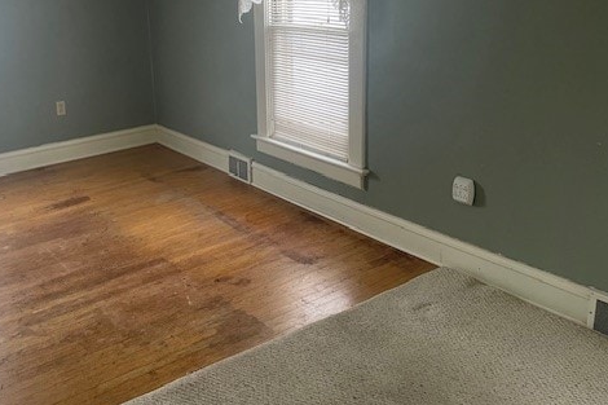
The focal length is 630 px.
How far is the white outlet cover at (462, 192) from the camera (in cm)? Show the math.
Edges: (463, 176), (463, 204)
Physical size ≈ 12.6 cm
Size in the image = 204 - 176 = 28 px
Distance from the camera = focal length * physical size / size in the image = 630 * 12.6 / 28 = 283.5 cm
